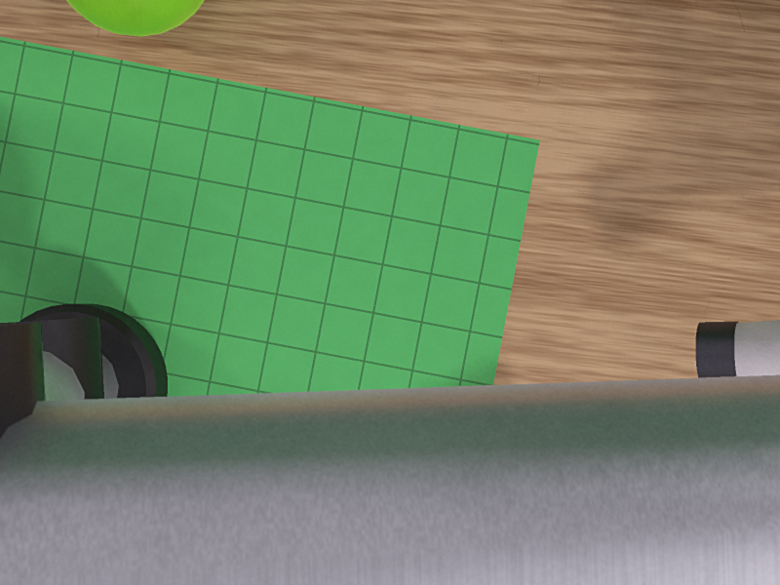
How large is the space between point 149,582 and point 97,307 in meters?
0.40

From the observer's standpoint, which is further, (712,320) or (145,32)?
(712,320)

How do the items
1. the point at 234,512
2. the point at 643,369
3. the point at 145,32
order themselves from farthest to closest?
the point at 643,369 → the point at 145,32 → the point at 234,512

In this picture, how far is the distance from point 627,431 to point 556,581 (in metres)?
0.03

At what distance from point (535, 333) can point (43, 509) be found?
0.43m

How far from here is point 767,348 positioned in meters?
0.43

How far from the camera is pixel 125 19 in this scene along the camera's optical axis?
48.0cm

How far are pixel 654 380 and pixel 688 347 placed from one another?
0.39 meters

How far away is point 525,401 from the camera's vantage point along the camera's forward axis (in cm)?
14.8

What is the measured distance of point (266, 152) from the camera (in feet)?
1.75

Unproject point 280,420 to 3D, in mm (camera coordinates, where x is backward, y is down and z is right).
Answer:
(-139, 18, -16)

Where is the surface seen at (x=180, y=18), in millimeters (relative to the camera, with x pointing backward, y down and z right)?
(-496, -139, -106)

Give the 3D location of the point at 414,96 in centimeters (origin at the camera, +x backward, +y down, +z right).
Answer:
(-53.5, -10.8, 1.4)

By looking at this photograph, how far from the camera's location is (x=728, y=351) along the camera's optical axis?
443 mm

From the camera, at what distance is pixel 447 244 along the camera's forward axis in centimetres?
53.4

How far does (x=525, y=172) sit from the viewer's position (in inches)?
21.02

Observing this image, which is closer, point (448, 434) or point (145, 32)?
point (448, 434)

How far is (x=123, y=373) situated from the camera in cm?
49.8

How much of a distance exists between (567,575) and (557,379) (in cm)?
40.8

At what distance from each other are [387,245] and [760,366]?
0.20m

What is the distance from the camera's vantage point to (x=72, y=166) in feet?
1.75

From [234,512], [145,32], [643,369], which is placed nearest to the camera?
[234,512]

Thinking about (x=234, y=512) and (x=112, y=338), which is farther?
(x=112, y=338)
